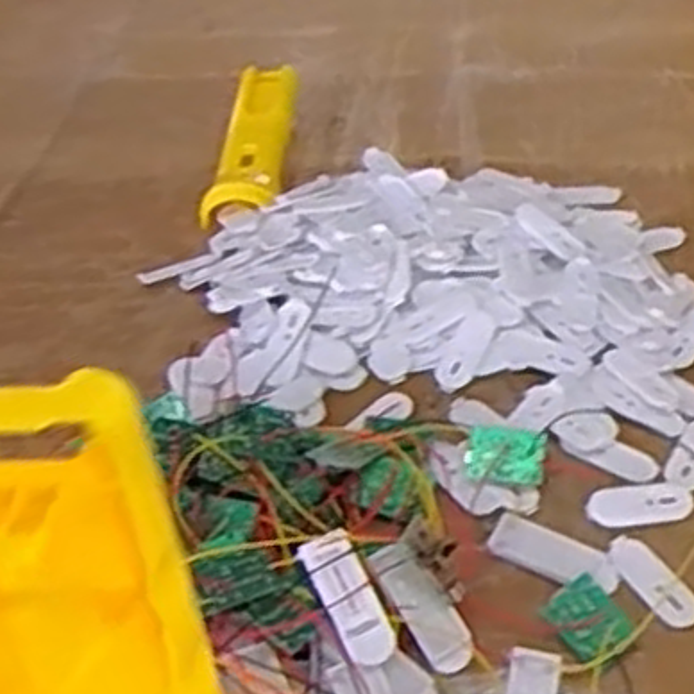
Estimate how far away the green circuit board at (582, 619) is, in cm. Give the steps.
Endpoints: (561, 586), (616, 653)
Physical span ~ 3.6 cm
Apparent span = sqrt((616 - 561)**2 + (653 - 586)**2) = 87 px
Focal length ~ 1180 px
Depth = focal length * physical span / apparent span = 1180 * 3.6 / 87 = 48.8 cm
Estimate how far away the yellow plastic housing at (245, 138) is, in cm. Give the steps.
Endpoints: (259, 67), (206, 228)
Physical span ~ 11.2 cm
Apparent span = sqrt((259 - 206)**2 + (228 - 67)**2) = 169 px
Depth = focal length * physical span / apparent span = 1180 * 11.2 / 169 = 78.2 cm
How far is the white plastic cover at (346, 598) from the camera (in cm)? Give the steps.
Endpoints: (318, 536), (382, 664)
Physical span ~ 5.7 cm
Apparent span = sqrt((382 - 318)**2 + (664 - 536)**2) = 143 px
Depth = focal length * physical span / apparent span = 1180 * 5.7 / 143 = 47.0 cm
